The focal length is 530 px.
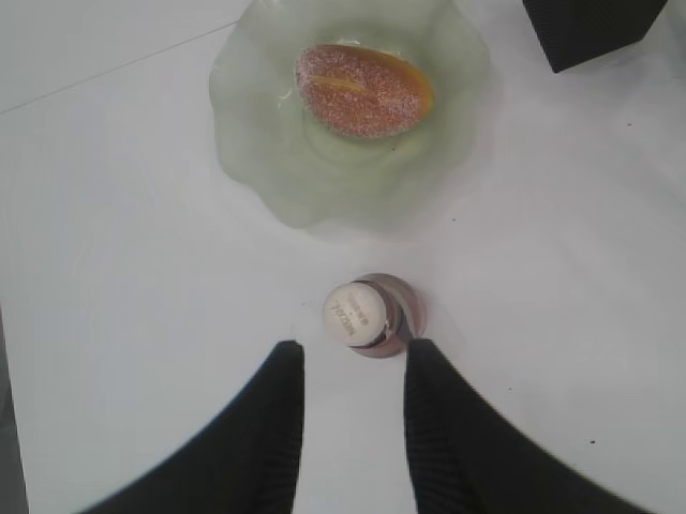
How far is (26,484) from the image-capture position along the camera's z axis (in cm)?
47.2

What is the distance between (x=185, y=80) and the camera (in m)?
0.496

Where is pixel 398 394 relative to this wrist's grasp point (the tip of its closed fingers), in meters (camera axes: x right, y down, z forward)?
(0.041, 0.090, 0.294)

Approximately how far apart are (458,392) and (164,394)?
0.415 m

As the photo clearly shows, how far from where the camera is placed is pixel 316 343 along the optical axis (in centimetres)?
43.4

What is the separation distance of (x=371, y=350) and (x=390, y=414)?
12.8cm

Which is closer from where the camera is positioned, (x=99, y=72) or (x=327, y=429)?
(x=327, y=429)

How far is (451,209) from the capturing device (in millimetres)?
427

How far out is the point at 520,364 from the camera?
0.399 m

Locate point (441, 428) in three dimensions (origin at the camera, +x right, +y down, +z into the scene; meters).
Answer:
(0.016, 0.030, 0.085)

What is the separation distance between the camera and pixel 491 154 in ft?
1.403

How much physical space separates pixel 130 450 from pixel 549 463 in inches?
18.13

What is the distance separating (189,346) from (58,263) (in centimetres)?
15.5

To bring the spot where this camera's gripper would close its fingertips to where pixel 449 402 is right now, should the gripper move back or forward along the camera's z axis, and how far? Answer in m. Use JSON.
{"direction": "back", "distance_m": 0.031}

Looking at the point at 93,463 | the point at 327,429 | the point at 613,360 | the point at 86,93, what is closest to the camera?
the point at 613,360

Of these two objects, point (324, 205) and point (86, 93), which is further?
point (86, 93)

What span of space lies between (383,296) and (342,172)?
0.624ft

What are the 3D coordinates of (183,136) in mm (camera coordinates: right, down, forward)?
(-147, -95, 488)

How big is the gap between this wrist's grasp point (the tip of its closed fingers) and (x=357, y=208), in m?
0.299

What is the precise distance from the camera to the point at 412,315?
1.085 feet

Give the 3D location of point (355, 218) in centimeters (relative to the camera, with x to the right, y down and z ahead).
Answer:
(1.0, -1.7, 44.2)

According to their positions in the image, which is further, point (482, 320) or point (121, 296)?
point (121, 296)

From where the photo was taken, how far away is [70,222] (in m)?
0.501

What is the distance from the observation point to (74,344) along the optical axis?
481 millimetres

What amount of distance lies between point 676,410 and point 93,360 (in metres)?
0.468

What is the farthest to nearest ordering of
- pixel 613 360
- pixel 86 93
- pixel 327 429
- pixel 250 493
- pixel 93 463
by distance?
pixel 86 93 > pixel 93 463 > pixel 327 429 > pixel 613 360 > pixel 250 493

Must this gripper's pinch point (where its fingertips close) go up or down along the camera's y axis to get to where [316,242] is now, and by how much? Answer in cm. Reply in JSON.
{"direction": "up", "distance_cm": 2.9}
